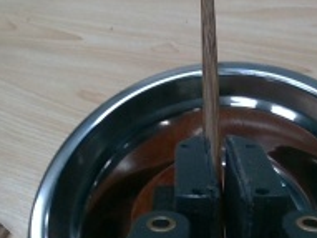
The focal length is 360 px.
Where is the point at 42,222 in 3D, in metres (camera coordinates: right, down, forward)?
(-0.042, 0.038, 0.133)

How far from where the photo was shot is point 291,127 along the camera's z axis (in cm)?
15.6

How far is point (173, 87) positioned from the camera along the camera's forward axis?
0.560 feet

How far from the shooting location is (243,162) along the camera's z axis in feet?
0.284

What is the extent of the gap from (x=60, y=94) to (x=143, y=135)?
106 millimetres

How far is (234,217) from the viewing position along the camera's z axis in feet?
0.268

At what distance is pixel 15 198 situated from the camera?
20.6 centimetres

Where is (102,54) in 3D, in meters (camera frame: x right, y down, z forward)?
(-0.042, -0.048, 0.278)

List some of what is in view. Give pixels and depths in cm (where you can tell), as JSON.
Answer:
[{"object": "thin chopstick", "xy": [206, 44]}, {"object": "steel bowl", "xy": [83, 160], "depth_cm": 15.6}]

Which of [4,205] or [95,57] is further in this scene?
[95,57]

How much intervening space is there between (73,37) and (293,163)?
210 mm

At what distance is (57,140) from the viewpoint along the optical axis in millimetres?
229

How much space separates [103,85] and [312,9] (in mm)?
163

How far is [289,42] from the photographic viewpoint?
245 mm

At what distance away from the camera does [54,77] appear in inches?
10.70

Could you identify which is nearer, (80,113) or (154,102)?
(154,102)

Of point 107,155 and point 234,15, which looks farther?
point 234,15

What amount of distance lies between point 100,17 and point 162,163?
0.181 metres
